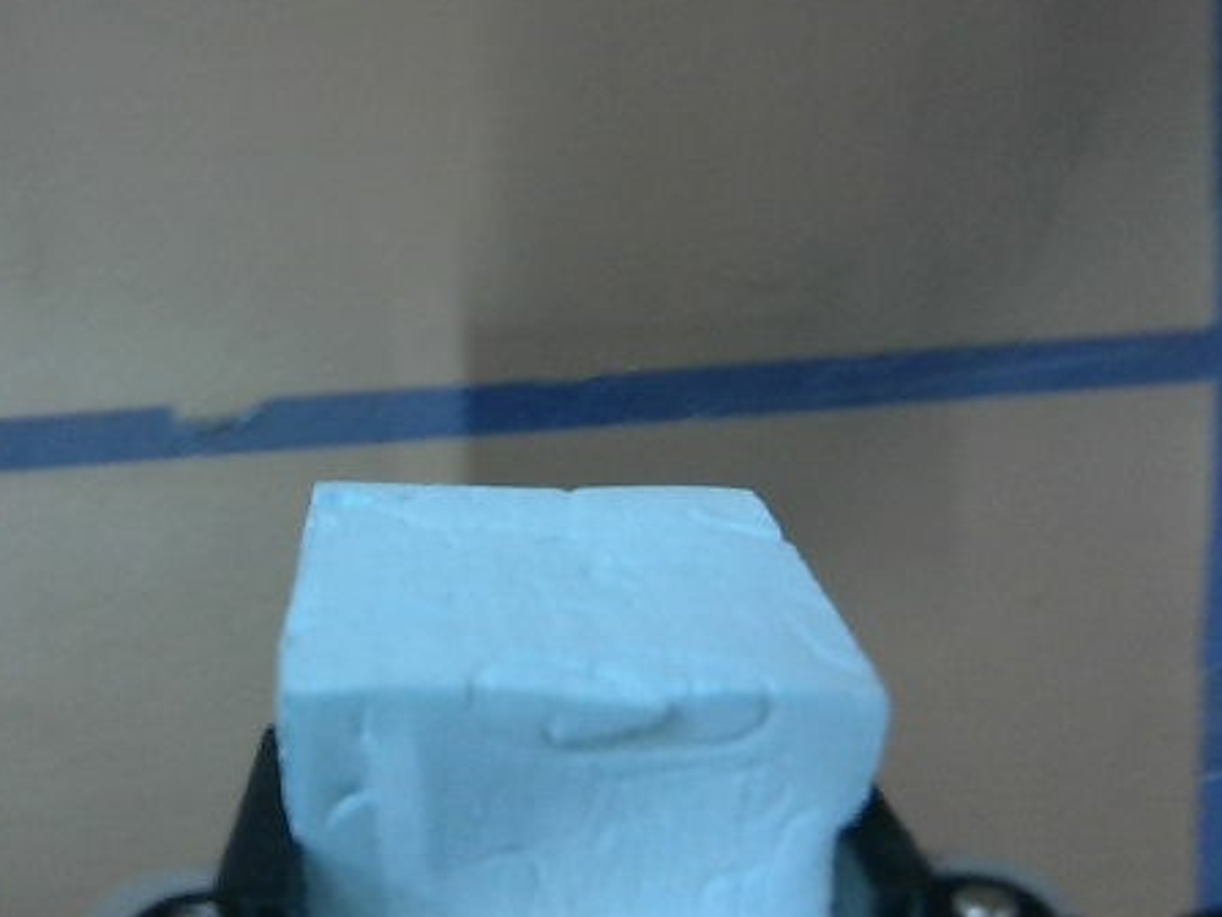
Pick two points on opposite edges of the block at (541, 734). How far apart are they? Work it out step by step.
Physical span: about 6.3 cm
Edges: (279, 734), (882, 734)
Span in the image = 882 - 279 = 603 px
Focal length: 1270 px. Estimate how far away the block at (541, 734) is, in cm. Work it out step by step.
Depth = focal length * physical span / span in the image = 1270 * 6.3 / 603 = 13.3 cm
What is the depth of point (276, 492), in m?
0.230
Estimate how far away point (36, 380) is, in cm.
22.5
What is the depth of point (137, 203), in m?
0.219
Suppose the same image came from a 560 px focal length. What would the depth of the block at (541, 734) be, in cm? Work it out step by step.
Depth = focal length * physical span / span in the image = 560 * 6.3 / 603 = 5.9 cm
